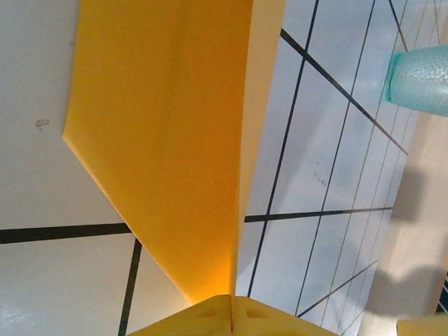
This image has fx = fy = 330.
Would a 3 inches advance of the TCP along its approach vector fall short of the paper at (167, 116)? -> no
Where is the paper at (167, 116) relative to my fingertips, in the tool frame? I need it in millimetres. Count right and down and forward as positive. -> [-21, -45, 48]
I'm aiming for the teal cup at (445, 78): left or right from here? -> right
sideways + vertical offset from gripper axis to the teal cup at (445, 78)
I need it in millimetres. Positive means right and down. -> [212, -31]
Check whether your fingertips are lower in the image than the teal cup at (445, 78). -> yes
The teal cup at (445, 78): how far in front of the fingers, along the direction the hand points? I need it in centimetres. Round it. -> 26
